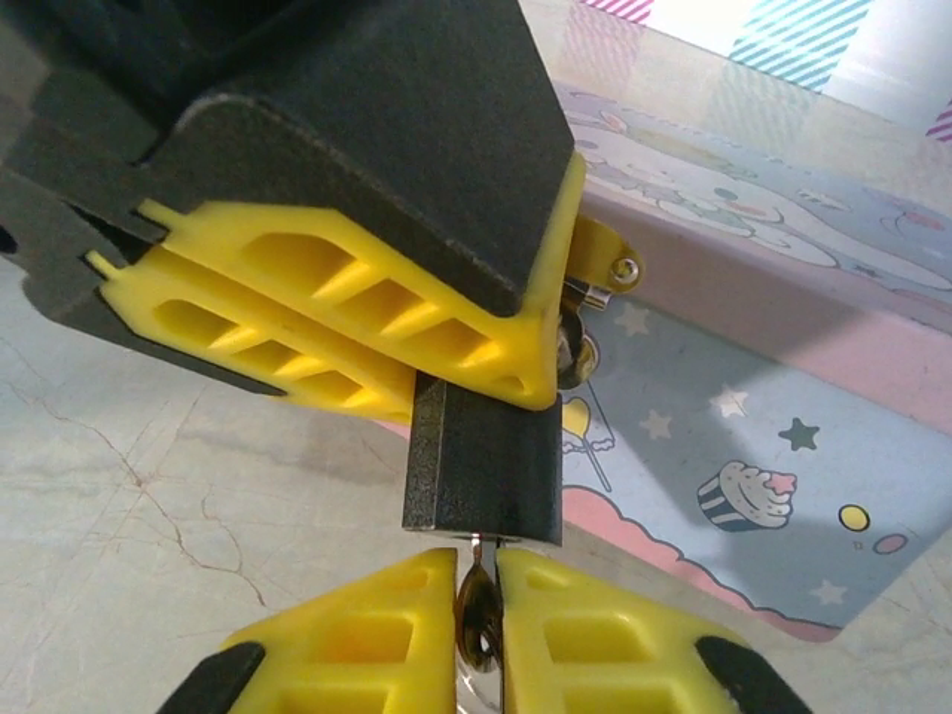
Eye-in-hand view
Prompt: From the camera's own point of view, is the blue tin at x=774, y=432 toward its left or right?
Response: right

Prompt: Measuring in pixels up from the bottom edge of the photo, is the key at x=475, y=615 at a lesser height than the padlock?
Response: yes

